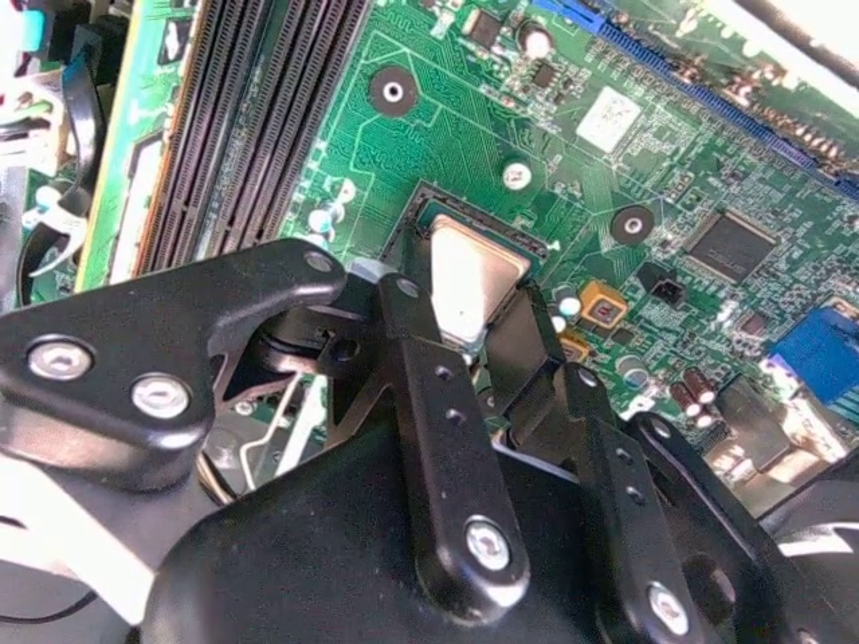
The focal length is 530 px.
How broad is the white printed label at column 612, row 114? about 1.1 centimetres
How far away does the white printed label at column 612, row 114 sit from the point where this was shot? about 13.3 centimetres
